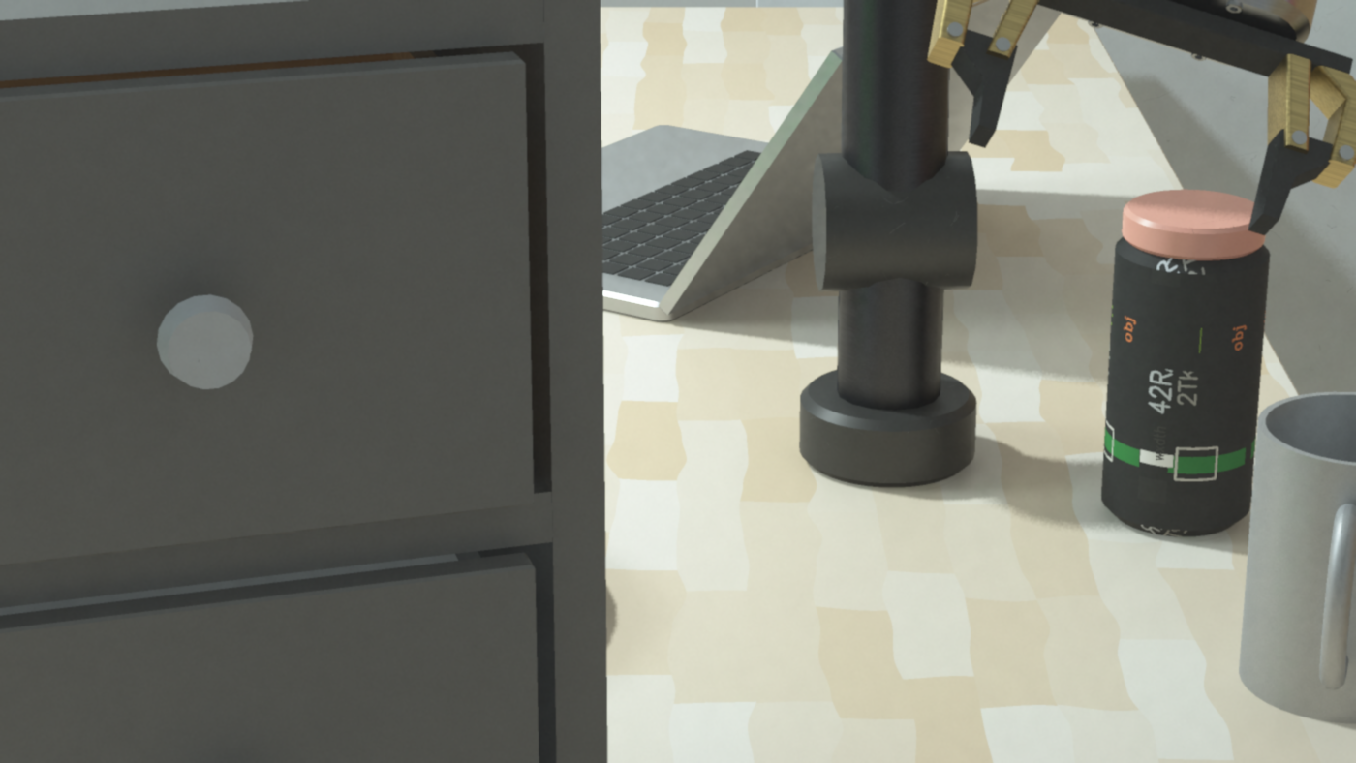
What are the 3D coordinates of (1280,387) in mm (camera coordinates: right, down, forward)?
(321, 3, 1515)

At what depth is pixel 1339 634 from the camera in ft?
3.621

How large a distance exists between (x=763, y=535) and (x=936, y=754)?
22.5 cm

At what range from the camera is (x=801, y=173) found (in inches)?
62.82

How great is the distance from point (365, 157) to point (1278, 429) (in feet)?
1.606

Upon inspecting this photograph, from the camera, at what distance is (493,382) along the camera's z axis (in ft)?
2.888

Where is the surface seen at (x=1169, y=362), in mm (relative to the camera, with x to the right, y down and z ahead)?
(224, -9, 1296)

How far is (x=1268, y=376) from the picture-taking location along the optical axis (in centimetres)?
153.2

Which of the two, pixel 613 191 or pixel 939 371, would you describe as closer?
pixel 939 371

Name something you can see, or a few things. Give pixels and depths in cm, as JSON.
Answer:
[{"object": "mug", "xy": [1303, 560], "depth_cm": 114.0}]

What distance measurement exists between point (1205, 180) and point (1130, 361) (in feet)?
3.830

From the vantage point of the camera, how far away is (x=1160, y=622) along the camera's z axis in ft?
4.083

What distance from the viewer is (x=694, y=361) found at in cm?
155.3

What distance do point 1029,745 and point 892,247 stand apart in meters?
0.301

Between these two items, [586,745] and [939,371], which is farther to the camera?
[939,371]

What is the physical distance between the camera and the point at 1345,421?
3.916 ft

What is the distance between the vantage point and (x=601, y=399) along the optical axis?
2.971 feet

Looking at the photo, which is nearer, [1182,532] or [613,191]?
[1182,532]
